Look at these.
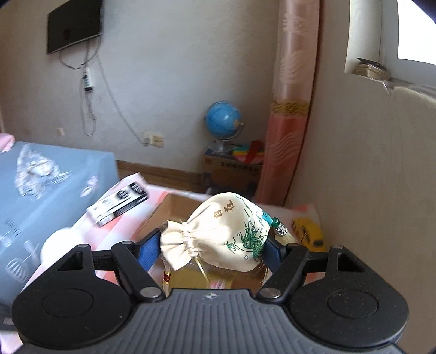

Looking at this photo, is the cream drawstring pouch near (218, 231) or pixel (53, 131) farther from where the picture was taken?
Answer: pixel (53, 131)
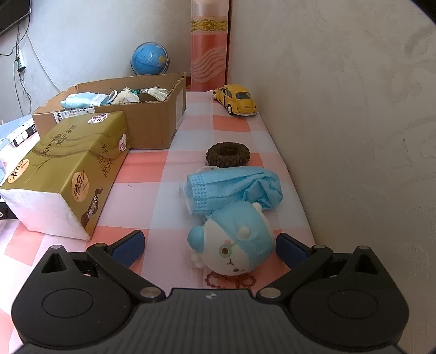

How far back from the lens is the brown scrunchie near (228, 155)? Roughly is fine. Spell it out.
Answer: twenty-two centimetres
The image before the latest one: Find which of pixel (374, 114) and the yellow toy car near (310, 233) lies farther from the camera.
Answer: the yellow toy car near (310, 233)
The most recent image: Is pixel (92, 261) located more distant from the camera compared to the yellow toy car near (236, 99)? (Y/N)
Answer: N
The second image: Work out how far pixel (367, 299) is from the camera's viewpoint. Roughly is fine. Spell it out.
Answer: four centimetres
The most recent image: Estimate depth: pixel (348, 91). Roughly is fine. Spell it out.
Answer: eleven centimetres
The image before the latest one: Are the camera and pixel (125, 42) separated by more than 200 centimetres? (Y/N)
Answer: N
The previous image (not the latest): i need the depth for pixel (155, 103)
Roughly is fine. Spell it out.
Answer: one hundred twenty-four centimetres
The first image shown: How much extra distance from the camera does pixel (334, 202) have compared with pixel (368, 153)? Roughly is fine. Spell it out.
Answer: twelve centimetres
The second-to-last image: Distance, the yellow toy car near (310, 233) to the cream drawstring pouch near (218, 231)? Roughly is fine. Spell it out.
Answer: thirty-two centimetres
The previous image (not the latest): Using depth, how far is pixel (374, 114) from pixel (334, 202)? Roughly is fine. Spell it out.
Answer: twenty-two centimetres
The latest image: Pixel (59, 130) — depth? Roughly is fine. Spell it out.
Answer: seventeen centimetres
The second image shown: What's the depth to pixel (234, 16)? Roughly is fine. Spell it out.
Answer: fifty-one centimetres
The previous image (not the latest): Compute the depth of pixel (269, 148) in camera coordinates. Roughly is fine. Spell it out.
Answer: eighty-one centimetres
